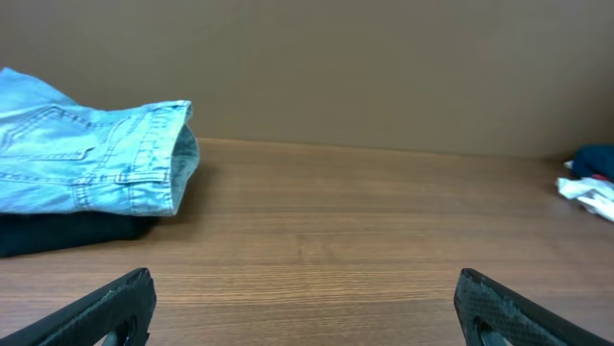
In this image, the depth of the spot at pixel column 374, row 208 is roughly 46.7 centimeters.
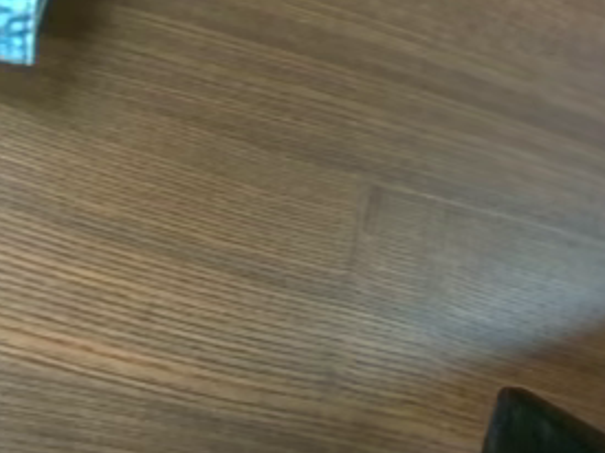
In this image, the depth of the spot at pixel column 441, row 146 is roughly 32.0 centimeters.
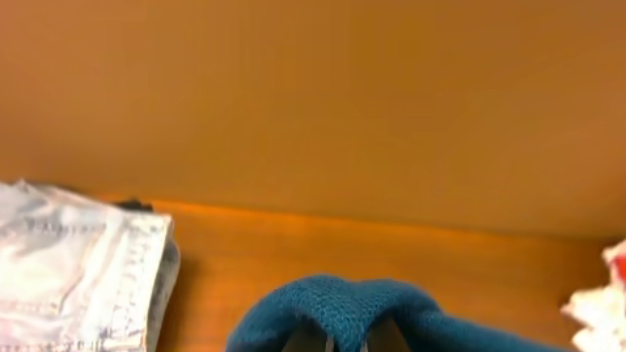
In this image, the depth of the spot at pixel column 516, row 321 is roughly 67.7 centimeters.
